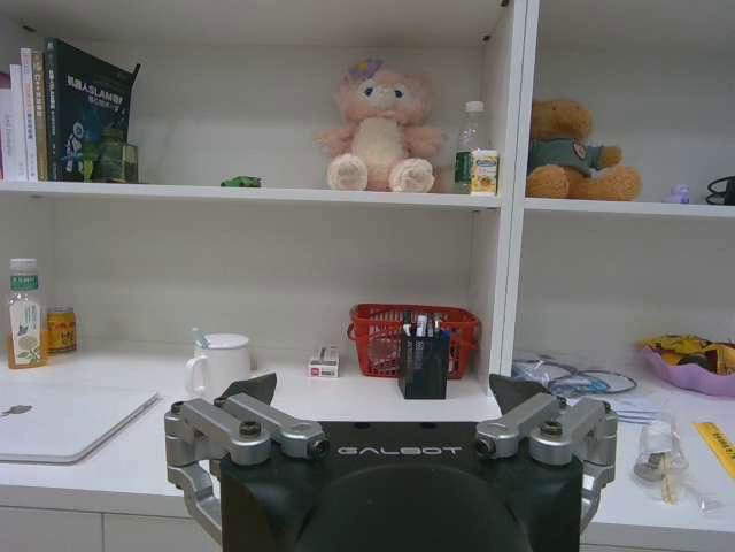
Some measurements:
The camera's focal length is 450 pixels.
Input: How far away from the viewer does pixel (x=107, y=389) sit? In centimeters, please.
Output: 71.7 centimeters
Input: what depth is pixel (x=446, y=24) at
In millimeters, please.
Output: 840 millimeters
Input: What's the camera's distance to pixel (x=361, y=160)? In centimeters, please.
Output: 76.7 centimeters
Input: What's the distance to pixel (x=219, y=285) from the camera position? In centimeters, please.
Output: 103.0 centimeters
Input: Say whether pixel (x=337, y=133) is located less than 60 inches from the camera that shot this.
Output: yes
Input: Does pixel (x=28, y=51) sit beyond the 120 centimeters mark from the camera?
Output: no
